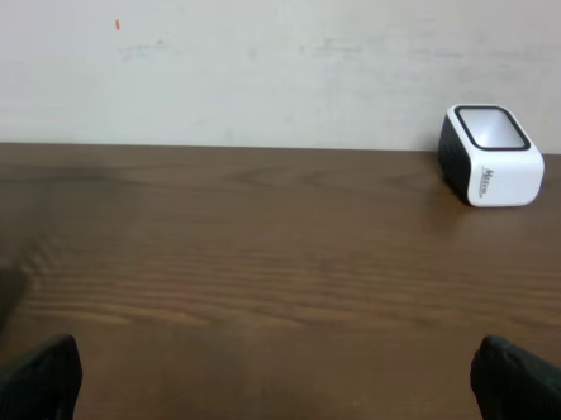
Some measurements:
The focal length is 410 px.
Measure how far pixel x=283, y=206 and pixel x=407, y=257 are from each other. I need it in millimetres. 148
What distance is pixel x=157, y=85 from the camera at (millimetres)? 565
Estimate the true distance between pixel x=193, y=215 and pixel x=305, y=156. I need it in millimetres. 211
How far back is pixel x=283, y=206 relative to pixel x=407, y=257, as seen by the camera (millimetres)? 72
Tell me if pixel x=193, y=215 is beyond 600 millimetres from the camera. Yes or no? No.
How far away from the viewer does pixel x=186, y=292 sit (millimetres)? 350
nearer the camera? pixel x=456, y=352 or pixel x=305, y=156 pixel x=456, y=352
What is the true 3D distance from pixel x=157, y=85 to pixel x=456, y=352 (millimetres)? 485
